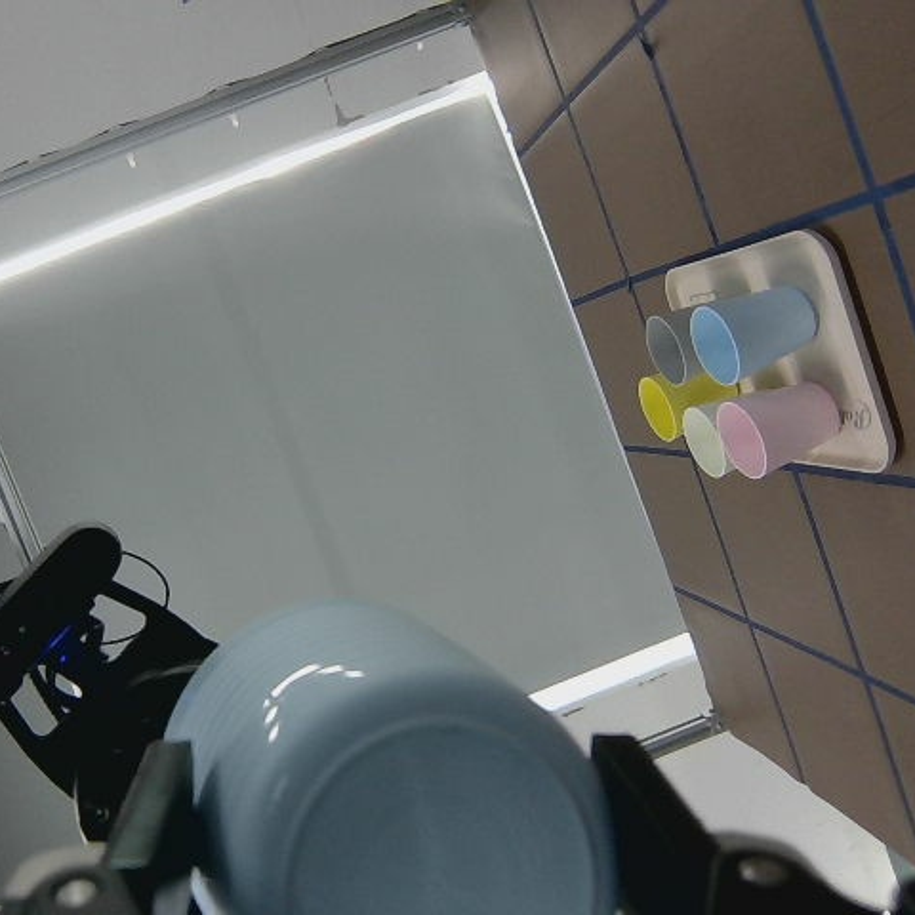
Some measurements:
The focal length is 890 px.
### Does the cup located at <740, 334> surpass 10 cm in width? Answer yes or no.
no

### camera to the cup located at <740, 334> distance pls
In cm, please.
I'd estimate 77.2 cm.

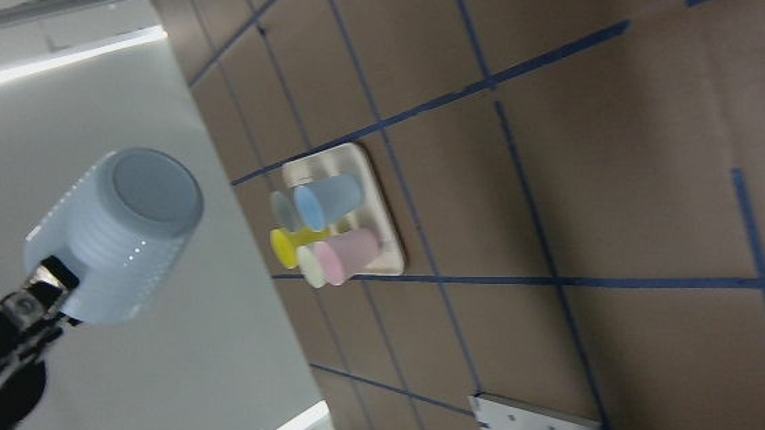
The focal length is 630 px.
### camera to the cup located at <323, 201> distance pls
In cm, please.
I'd estimate 95.3 cm.

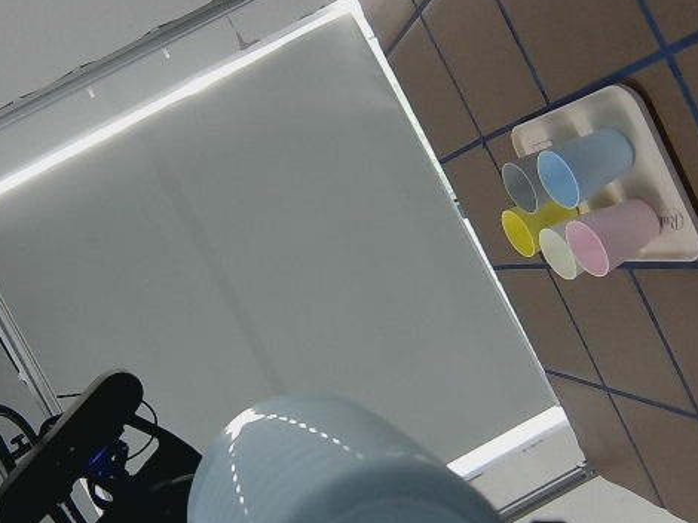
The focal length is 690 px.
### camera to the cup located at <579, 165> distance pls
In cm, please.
I'd estimate 79.1 cm.

